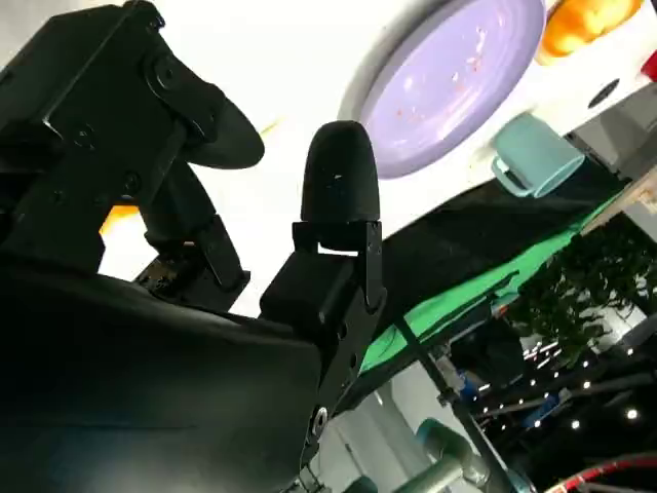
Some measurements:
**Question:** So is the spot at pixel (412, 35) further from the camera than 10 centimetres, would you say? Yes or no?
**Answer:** yes

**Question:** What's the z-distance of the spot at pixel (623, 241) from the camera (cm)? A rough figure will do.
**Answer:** ~189 centimetres

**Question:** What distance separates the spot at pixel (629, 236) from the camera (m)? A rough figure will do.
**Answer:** ~1.87 metres

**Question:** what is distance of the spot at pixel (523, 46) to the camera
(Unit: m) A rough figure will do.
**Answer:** ~0.36 metres

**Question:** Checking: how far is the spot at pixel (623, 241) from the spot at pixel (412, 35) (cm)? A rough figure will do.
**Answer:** ~210 centimetres

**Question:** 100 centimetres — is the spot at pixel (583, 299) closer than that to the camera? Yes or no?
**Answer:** no

